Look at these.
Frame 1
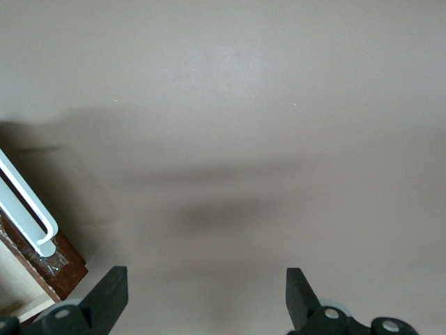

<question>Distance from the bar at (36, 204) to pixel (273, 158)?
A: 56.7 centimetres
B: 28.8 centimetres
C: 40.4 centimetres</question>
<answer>C</answer>
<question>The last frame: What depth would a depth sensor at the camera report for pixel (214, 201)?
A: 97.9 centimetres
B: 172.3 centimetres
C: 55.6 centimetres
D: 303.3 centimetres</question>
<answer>C</answer>
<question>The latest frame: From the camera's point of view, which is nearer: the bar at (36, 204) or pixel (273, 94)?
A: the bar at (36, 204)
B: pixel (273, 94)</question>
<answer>A</answer>
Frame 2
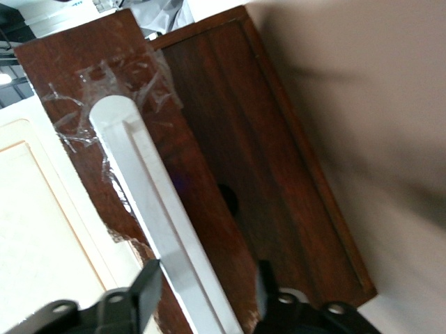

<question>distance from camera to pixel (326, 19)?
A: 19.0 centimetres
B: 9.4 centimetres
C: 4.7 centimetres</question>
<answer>A</answer>
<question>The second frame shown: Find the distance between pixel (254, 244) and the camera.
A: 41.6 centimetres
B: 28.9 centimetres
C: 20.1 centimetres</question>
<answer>B</answer>
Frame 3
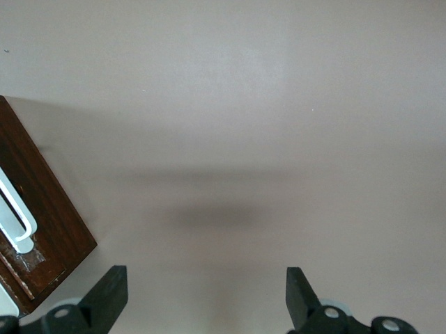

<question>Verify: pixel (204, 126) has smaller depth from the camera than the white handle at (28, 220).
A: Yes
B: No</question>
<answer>B</answer>
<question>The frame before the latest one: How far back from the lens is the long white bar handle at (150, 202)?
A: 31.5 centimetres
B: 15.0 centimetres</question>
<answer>B</answer>
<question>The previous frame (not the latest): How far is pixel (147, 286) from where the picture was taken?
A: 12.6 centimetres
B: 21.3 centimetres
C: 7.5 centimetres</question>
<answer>A</answer>
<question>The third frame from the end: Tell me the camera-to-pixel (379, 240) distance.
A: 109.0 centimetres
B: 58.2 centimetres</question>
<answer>B</answer>
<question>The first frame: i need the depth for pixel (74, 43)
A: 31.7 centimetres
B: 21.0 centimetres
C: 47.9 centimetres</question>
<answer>C</answer>
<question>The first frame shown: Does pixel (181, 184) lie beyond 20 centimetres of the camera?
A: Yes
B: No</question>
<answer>A</answer>
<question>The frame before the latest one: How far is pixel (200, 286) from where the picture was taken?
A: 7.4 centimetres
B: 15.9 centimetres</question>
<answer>B</answer>
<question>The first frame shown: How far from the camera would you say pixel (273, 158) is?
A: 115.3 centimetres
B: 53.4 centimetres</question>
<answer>B</answer>
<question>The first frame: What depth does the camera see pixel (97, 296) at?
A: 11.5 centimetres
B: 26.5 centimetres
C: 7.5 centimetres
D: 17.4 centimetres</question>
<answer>A</answer>
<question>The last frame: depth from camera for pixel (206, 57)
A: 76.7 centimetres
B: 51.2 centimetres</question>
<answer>B</answer>
